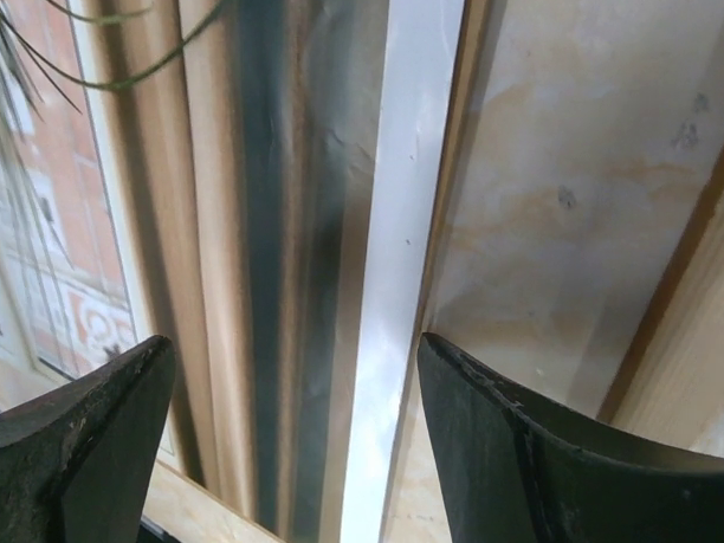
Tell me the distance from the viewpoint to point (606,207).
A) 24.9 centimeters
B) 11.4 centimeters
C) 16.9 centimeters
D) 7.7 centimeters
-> B
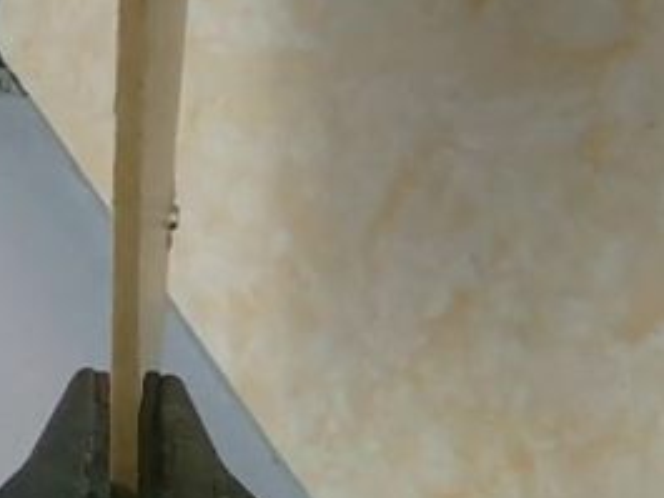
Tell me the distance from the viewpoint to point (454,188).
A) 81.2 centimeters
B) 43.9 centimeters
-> B
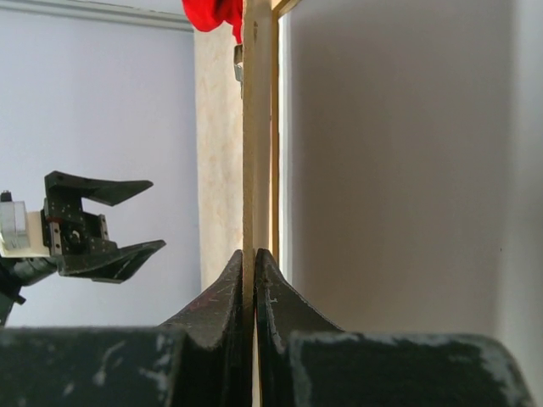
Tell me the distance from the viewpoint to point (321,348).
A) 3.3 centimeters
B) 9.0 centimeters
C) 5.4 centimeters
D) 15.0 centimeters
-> A
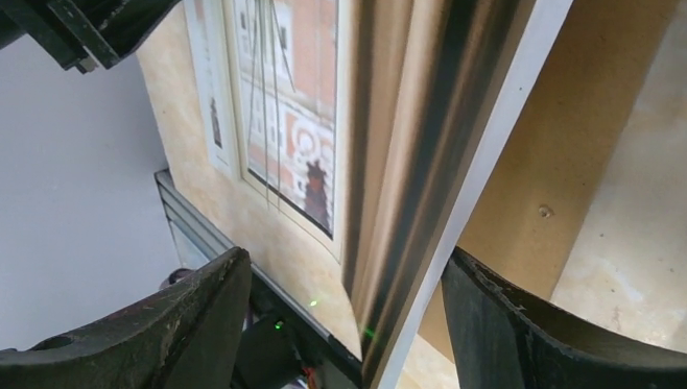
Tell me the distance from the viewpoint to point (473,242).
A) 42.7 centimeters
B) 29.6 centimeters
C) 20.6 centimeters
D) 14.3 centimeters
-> C
